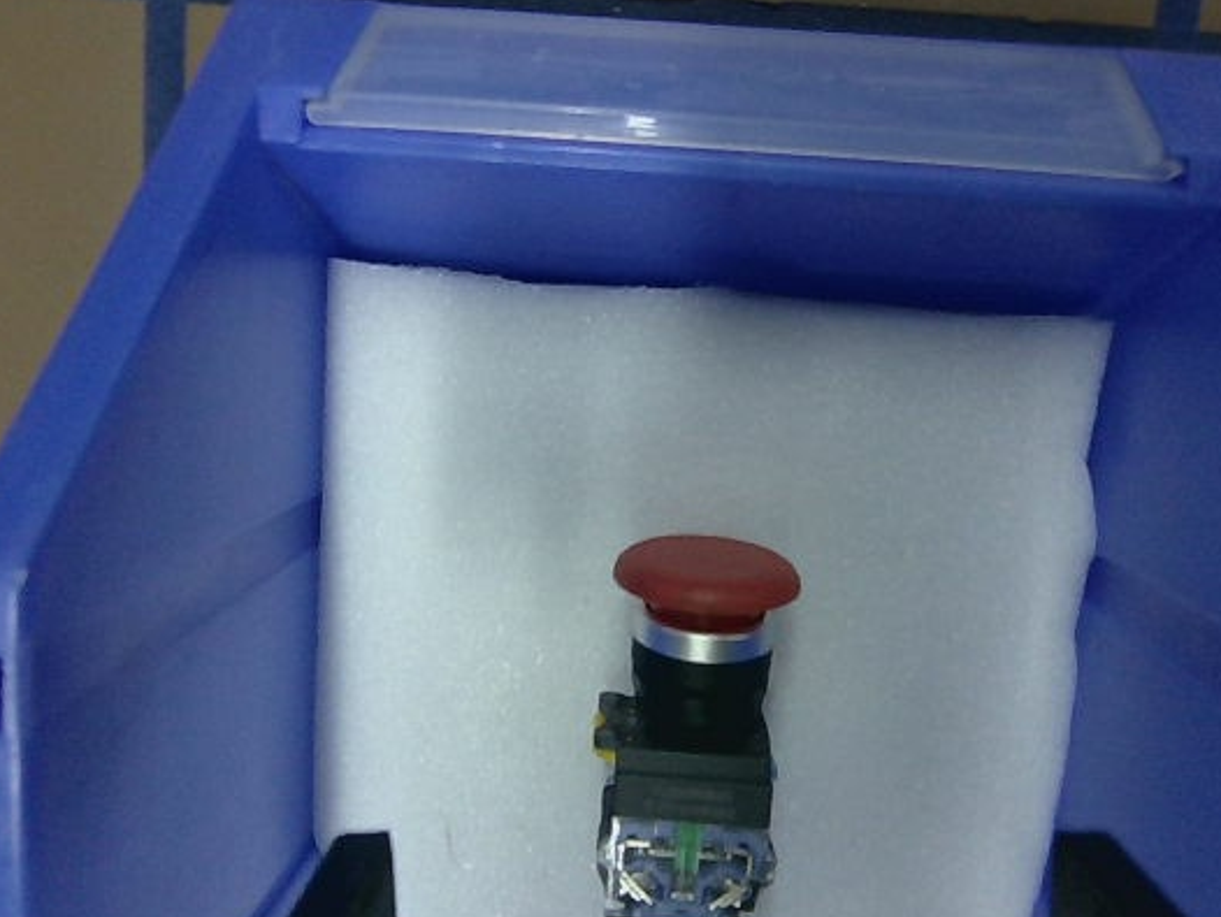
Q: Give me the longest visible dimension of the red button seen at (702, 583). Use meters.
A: The object referred to as the red button seen at (702, 583) is roughly 0.037 m long.
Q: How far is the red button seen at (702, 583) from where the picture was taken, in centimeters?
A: The distance between the lens and the red button seen at (702, 583) is 21.2 cm.
